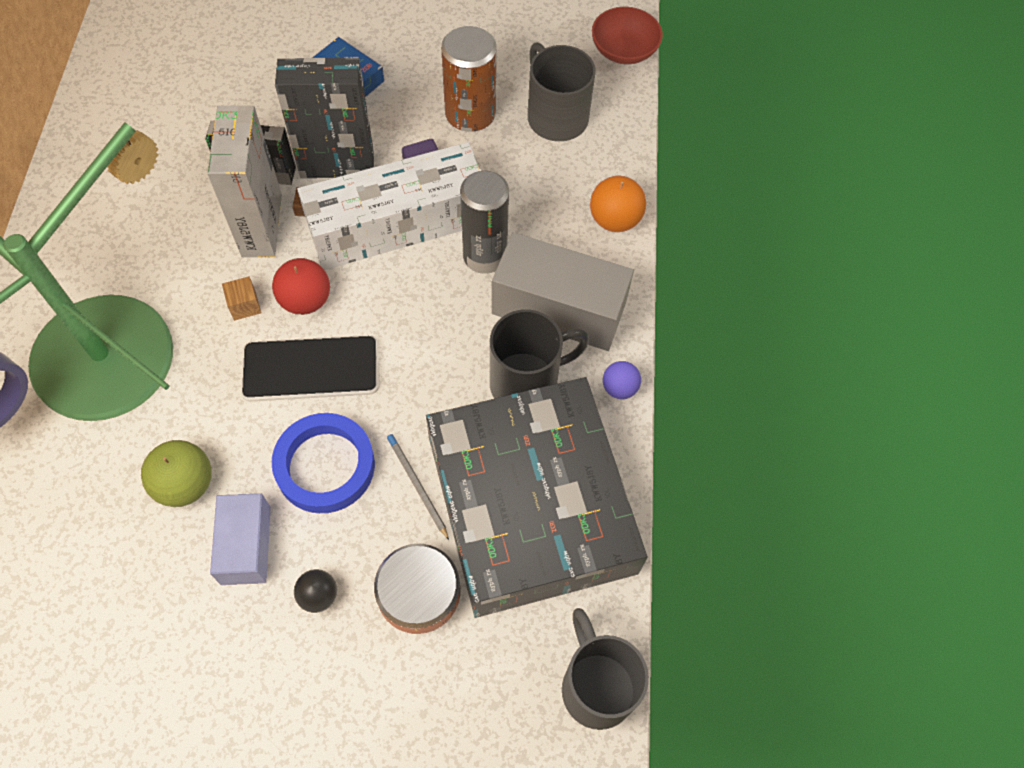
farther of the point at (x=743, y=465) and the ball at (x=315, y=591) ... point at (x=743, y=465)
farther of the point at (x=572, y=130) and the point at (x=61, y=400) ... point at (x=572, y=130)
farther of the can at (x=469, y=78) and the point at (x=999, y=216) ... point at (x=999, y=216)
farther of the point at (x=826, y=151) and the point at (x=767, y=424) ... point at (x=826, y=151)
